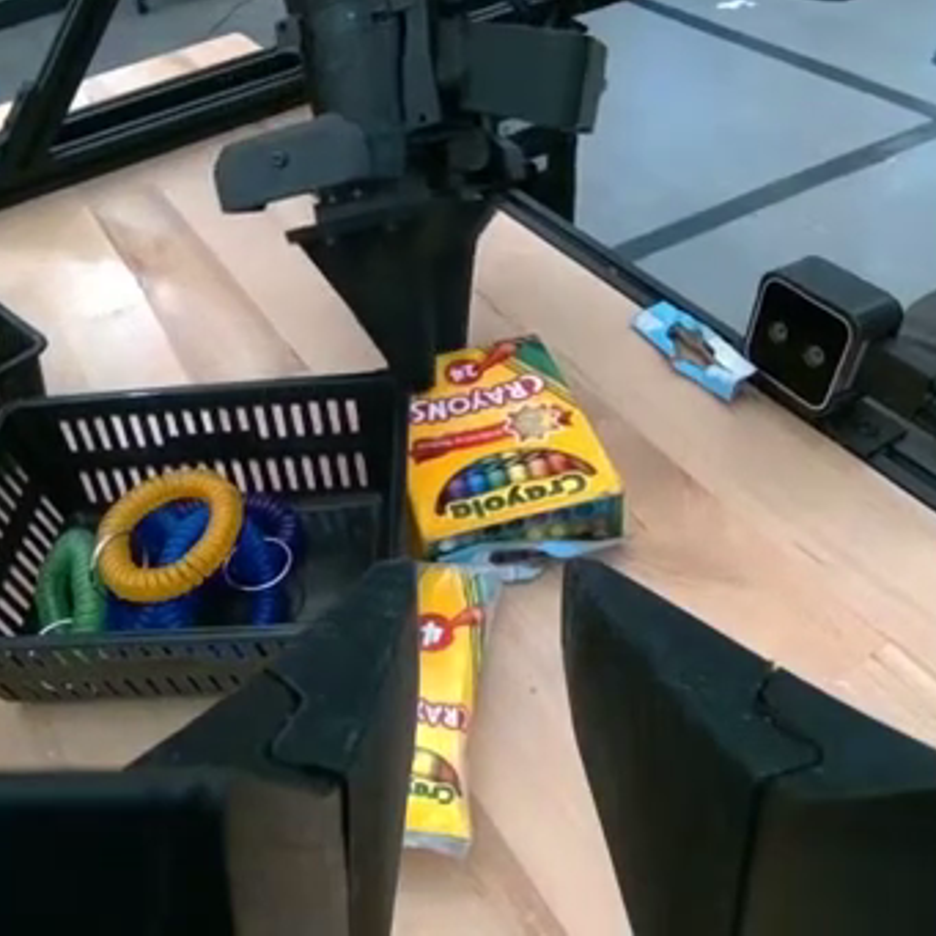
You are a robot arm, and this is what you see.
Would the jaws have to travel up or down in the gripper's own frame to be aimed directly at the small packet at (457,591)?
Move the gripper down.

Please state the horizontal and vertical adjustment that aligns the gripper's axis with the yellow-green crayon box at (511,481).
Go 2.4 centimeters right and 6.5 centimeters down.

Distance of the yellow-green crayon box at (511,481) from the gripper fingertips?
I'd put it at 21.2 centimeters.

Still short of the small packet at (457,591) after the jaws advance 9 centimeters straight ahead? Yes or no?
yes

